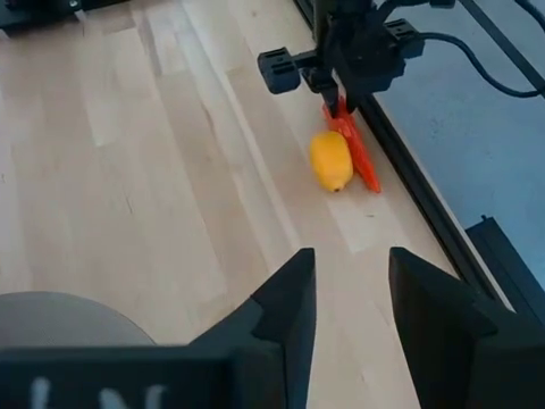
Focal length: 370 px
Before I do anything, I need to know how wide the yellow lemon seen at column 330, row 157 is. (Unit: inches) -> Something like 1.8 in.
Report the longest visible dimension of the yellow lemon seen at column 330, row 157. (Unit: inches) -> It comes to about 2.7 in.
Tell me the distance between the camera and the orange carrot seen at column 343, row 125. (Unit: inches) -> Roughly 18.1 in.
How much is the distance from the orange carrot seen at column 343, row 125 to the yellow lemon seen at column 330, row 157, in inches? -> Roughly 2.3 in in a straight line.
